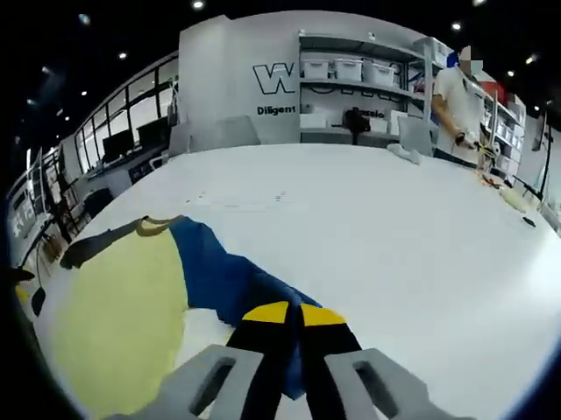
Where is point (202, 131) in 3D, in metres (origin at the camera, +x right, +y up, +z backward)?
(-1.178, 1.182, -2.093)

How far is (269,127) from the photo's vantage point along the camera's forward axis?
7.482 feet

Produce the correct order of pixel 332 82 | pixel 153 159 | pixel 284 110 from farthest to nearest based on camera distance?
pixel 284 110
pixel 153 159
pixel 332 82

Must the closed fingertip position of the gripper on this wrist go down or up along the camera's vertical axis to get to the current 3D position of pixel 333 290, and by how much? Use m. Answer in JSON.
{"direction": "down", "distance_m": 0.029}

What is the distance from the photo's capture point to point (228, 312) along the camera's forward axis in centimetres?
17.2

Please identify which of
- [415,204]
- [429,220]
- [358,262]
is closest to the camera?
[358,262]

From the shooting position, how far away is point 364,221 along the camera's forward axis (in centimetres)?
31.4

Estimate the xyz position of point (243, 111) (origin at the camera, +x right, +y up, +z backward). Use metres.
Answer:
(-0.637, 1.457, -2.140)

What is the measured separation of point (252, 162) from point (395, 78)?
2.510m

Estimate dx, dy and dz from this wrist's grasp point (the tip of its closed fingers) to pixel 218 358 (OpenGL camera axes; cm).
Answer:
(-3.8, 0.4, 7.8)

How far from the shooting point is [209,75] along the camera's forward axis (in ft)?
5.627

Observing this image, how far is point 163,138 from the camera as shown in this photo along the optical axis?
1889 mm

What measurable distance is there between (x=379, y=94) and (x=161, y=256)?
281.0cm

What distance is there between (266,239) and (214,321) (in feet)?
0.494

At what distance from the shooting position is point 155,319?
0.516 feet

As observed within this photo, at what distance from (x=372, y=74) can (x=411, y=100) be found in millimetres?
1013

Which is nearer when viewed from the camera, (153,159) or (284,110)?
(153,159)

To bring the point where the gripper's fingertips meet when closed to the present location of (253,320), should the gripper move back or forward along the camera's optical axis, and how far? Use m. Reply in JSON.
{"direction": "back", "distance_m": 0.046}

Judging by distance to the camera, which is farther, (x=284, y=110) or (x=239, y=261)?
(x=284, y=110)

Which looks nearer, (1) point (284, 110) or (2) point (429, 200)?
(2) point (429, 200)

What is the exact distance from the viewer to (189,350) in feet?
0.446

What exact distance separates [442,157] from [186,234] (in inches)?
52.80

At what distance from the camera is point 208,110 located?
6.481 ft

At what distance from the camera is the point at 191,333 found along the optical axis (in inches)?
6.04

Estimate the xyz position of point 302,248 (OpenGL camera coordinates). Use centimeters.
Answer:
(1.8, -4.2, -26.7)

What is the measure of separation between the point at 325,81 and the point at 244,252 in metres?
1.867

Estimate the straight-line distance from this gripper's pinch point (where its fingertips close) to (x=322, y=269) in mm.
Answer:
110
